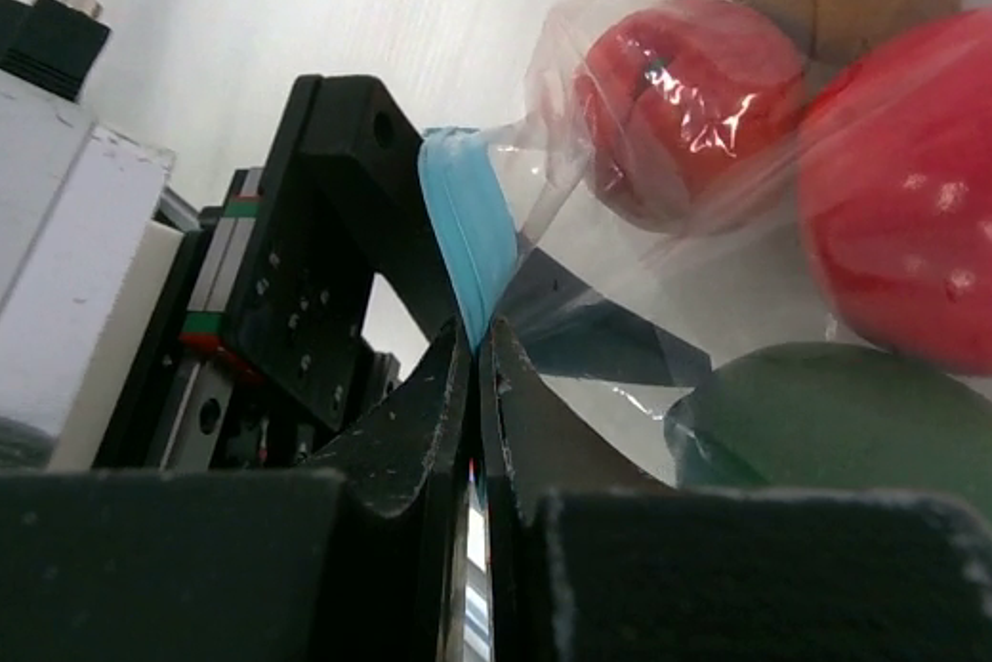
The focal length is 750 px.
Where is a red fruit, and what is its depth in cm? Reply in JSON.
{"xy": [950, 178], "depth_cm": 14.3}
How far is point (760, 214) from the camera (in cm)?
18.6
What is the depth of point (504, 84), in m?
0.291
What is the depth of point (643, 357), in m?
0.186
